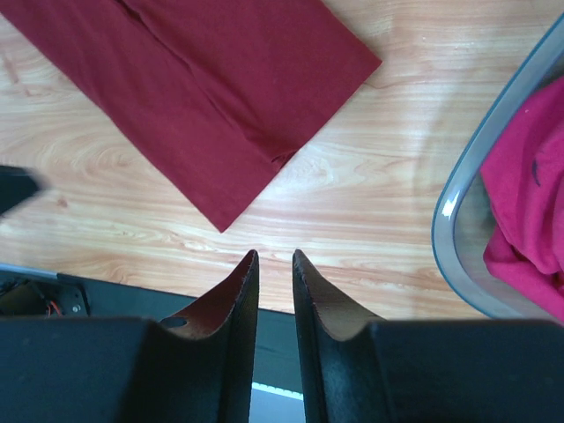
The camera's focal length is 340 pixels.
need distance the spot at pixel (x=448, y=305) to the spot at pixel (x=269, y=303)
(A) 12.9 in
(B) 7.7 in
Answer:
B
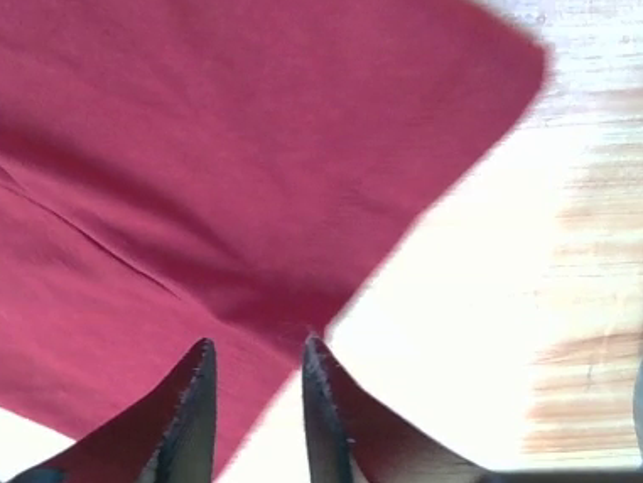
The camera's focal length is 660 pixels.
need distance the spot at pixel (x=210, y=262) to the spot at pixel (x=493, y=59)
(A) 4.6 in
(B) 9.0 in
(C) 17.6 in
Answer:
A
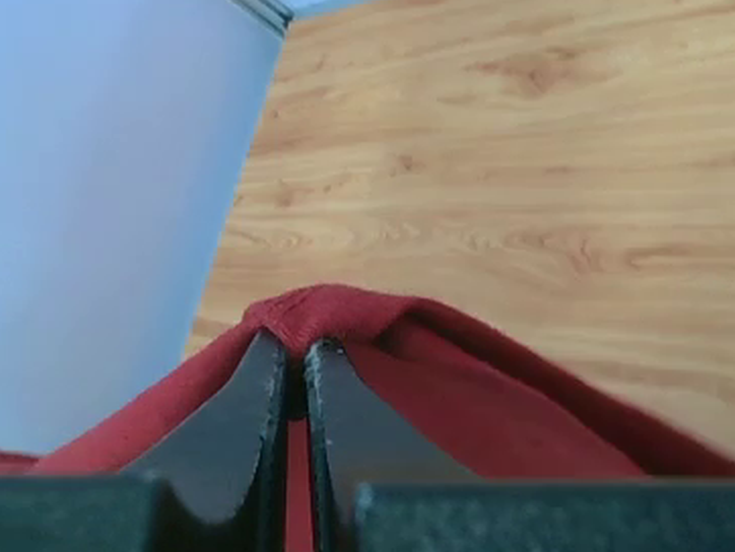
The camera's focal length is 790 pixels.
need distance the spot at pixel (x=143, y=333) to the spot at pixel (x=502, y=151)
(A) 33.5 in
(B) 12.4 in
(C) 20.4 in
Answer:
C
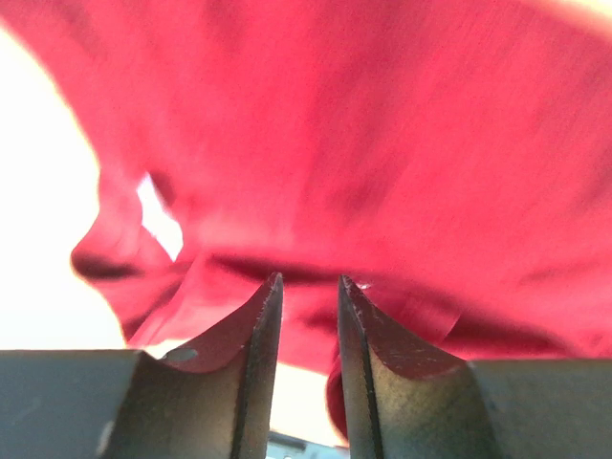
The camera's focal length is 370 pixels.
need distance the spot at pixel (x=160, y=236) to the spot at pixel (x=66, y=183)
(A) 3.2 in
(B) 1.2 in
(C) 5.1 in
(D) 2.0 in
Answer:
D
